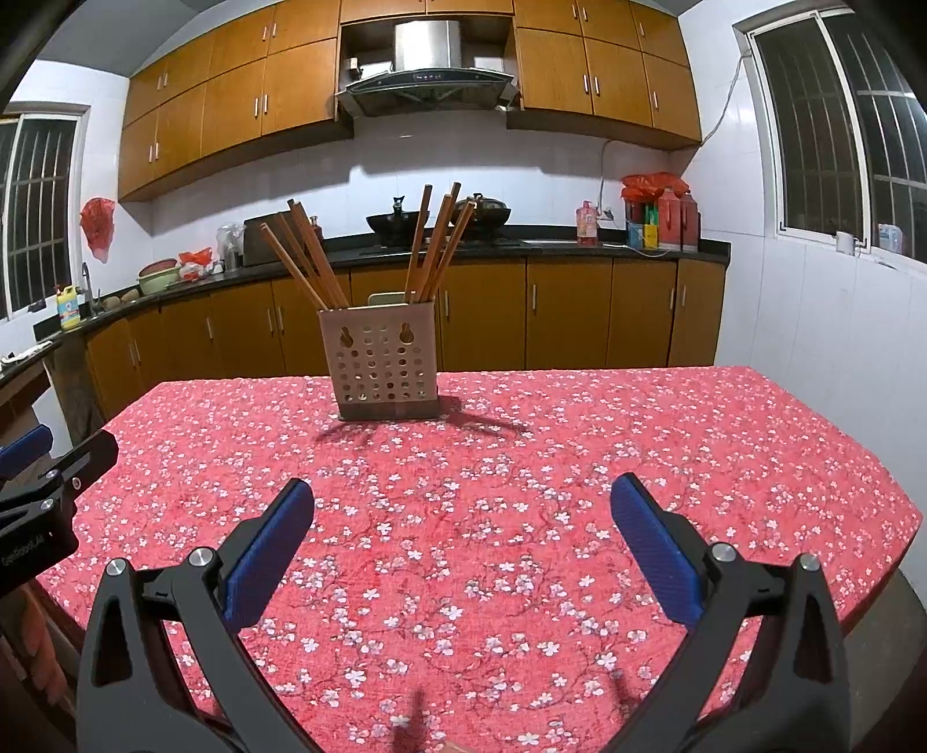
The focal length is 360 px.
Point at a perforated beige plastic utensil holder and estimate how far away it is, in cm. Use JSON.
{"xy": [378, 348], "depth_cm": 39.4}
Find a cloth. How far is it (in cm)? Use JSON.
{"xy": [464, 594], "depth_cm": 20.8}
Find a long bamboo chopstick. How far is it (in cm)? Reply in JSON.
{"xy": [326, 278], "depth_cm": 34.5}
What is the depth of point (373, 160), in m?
1.727
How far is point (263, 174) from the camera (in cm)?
167.8
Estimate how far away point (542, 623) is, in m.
0.182
